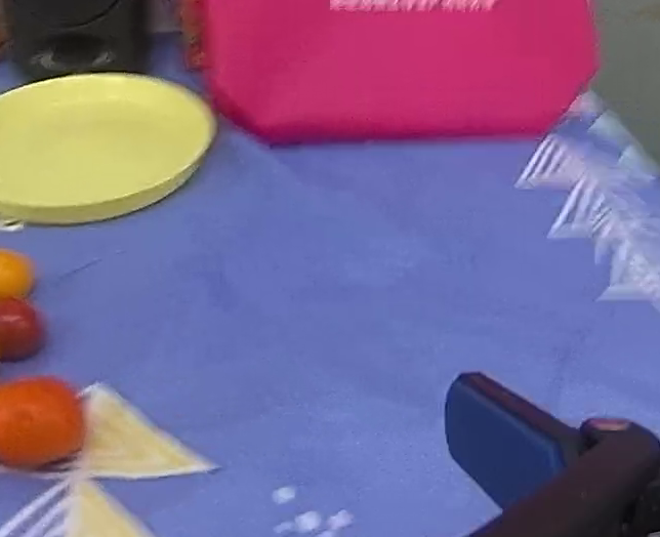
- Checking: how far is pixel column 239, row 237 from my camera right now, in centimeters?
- 43.8 cm.
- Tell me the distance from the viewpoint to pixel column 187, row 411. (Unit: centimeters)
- 30.8 cm.
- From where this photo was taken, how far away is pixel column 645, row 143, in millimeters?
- 847 mm.
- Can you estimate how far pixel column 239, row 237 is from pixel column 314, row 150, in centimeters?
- 11.5 cm.
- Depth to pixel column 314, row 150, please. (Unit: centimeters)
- 52.5 cm.
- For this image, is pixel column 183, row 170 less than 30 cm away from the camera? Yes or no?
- No.
